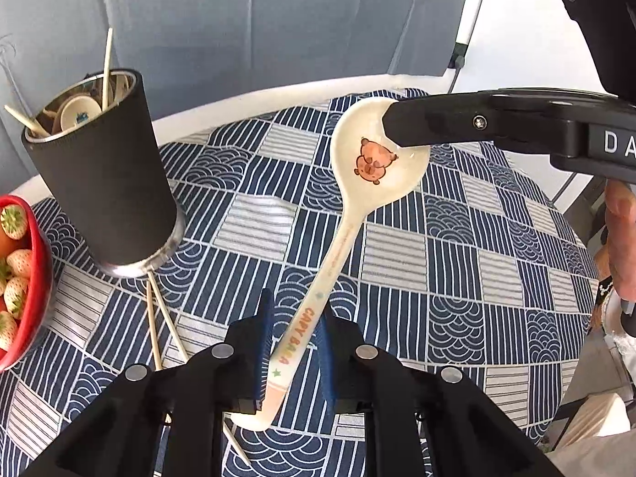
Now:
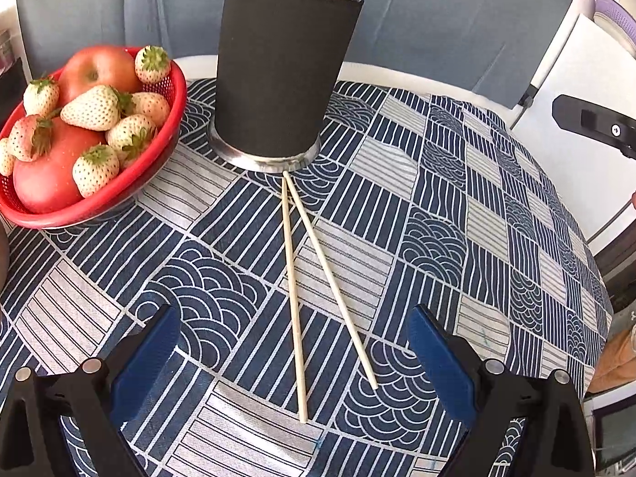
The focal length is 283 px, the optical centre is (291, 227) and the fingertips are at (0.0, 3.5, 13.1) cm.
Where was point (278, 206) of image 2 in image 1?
[145, 312]
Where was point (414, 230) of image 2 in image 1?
[287, 297]
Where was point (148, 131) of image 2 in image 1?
[22, 291]
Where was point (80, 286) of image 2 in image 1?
[34, 401]
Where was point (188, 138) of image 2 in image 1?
[74, 257]
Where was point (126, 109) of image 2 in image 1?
[7, 273]
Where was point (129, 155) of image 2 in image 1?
[19, 313]
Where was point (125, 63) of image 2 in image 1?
out of view
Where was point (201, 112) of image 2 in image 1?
[73, 234]
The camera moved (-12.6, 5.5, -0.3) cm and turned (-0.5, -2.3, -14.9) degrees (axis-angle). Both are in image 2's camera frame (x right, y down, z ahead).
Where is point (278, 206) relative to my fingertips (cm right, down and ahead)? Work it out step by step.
Match in image 1: (145, 312)
Lens distortion: too large to triangulate
Depth by eye ≈ 23.0 cm
Right of the camera = (x - centre x) * depth / focal length = (278 - 291) * 23.0 / 283 = -1.1 cm
Down from the camera = (y - centre y) * depth / focal length = (206 - 227) * 23.0 / 283 = -1.7 cm
Offset = (right, down, depth) - fingertips = (-1.1, -1.7, 23.0) - (0.0, 3.5, 13.1) = (-1.1, -5.2, 9.9) cm
Between the fingers? no
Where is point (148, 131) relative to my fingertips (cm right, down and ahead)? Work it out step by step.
Match in image 1: (22, 291)
Lens distortion: too large to triangulate
Depth by eye ≈ 15.4 cm
Right of the camera ≈ -9.0 cm
Down from the camera ≈ -6.1 cm
Offset = (right, down, depth) - fingertips = (-9.0, -6.1, 15.4) - (0.0, 3.5, 13.1) = (-9.0, -9.6, 2.3) cm
Between the fingers? no
